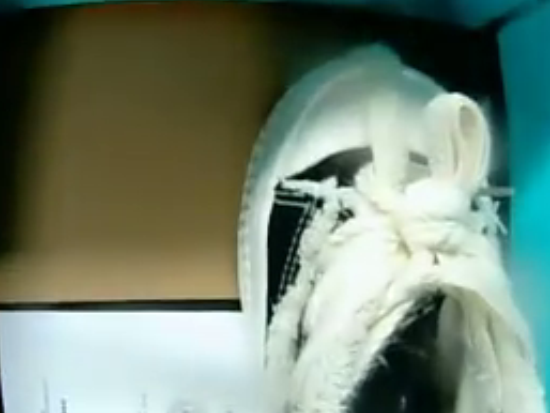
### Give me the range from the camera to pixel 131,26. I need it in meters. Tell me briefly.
I'd estimate 0.190 m.

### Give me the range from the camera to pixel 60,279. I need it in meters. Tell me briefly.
I'd estimate 0.171 m.

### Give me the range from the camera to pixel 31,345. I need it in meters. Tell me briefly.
I'd estimate 0.164 m.

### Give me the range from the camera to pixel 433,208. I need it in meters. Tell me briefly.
I'd estimate 0.115 m.

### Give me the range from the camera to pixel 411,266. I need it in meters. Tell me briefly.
I'd estimate 0.110 m.

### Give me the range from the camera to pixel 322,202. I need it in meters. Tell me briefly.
I'd estimate 0.138 m.

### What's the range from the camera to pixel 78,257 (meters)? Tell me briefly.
It's about 0.173 m away.

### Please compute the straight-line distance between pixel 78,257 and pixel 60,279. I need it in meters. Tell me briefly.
Looks like 0.012 m.

